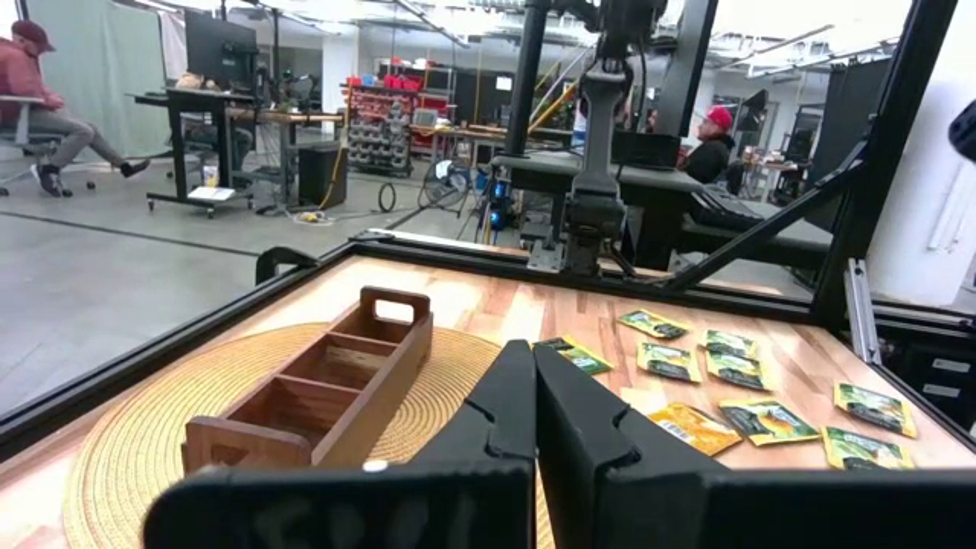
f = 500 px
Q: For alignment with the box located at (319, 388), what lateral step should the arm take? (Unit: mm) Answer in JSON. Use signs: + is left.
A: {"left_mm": 134}
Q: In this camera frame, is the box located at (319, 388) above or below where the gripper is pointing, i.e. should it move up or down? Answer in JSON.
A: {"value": "down"}
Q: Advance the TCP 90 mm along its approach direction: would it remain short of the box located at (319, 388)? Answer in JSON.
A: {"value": true}
